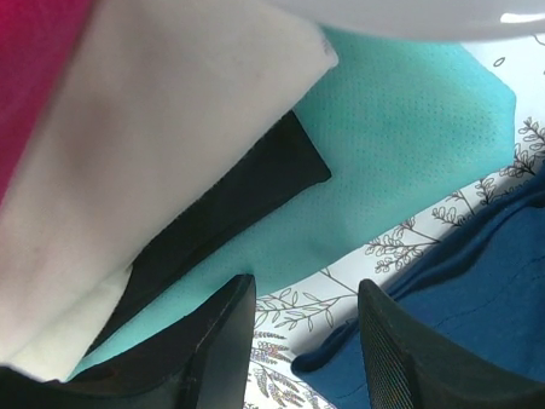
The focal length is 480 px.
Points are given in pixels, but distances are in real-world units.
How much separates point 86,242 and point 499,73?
12.7 cm

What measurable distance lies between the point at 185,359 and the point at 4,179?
0.183 ft

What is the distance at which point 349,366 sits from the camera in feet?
0.573

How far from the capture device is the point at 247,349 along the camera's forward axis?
0.440ft

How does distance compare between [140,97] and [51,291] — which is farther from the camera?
[51,291]

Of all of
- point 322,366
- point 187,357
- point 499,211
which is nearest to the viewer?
point 187,357

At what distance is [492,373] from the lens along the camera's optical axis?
0.237 feet

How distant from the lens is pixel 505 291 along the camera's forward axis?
0.517 ft

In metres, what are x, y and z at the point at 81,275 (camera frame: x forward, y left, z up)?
(0.132, 0.052, -0.019)

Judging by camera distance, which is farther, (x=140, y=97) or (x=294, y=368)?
(x=294, y=368)

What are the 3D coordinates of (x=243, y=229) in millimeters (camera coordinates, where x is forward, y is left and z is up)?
(143, 8, -8)

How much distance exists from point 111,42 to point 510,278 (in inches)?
5.48

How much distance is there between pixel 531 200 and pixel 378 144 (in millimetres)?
56

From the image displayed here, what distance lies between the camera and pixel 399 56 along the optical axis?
11.1cm

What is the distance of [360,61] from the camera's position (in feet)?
0.384

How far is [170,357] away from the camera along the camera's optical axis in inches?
3.31

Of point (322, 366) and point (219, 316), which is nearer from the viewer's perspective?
point (219, 316)

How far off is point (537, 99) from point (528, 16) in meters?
0.120

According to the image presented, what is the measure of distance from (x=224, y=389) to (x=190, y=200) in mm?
44

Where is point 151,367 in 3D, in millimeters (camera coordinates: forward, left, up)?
(79, 20, -27)

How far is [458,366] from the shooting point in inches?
3.00

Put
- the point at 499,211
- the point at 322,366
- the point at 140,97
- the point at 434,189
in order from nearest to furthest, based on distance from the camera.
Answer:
the point at 140,97 < the point at 434,189 < the point at 499,211 < the point at 322,366

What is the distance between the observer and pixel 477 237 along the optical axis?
15.3cm
